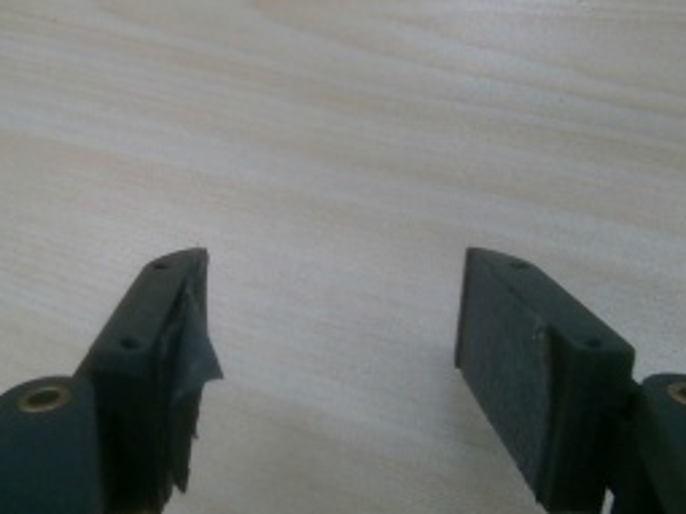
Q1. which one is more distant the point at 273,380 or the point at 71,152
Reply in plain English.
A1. The point at 71,152 is deeper.

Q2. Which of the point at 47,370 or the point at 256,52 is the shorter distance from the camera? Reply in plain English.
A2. Should be the point at 47,370.

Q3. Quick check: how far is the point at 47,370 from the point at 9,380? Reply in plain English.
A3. 11 mm or so.

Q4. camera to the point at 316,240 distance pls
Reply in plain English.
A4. Around 147 mm.

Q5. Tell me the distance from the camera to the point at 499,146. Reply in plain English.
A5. Approximately 151 mm.

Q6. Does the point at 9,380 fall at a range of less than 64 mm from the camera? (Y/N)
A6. N

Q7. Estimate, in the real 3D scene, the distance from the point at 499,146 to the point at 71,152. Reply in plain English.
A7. approx 123 mm

